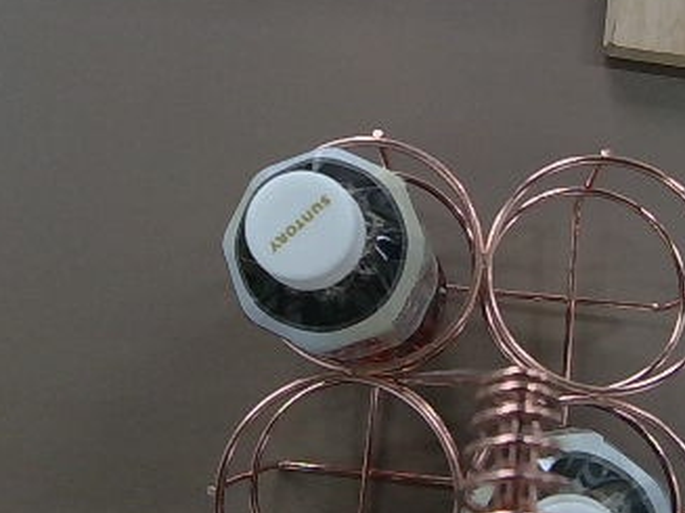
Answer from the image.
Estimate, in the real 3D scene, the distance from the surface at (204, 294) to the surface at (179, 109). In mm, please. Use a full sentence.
The estimated distance from the surface at (179, 109) to the surface at (204, 294) is 94 millimetres.
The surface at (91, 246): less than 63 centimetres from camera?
Yes
